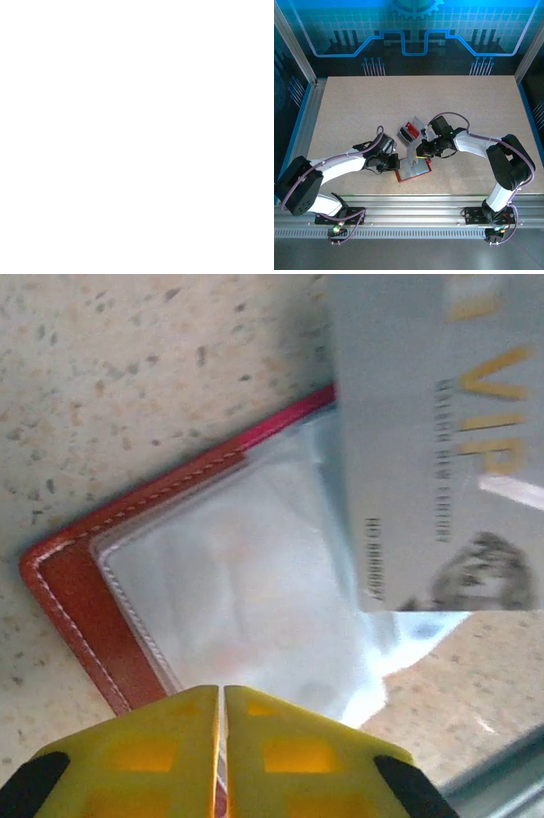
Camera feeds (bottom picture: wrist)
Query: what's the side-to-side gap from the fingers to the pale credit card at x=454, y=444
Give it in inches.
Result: right by 2.0 inches
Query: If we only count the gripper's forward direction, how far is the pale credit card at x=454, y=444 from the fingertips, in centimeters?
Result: 3.1 centimeters
